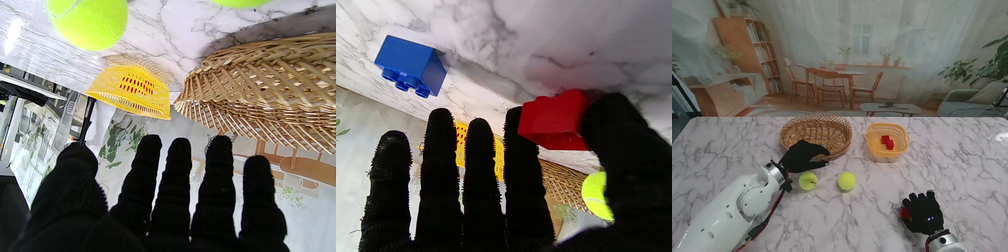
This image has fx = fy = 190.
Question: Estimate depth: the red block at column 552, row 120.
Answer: 86 mm.

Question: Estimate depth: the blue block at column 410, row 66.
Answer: 102 mm.

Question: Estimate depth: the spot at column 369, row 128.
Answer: 654 mm.

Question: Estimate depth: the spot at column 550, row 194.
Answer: 404 mm.

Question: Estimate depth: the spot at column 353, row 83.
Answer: 331 mm.

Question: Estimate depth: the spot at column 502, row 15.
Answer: 68 mm.

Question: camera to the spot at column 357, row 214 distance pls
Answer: 598 mm.

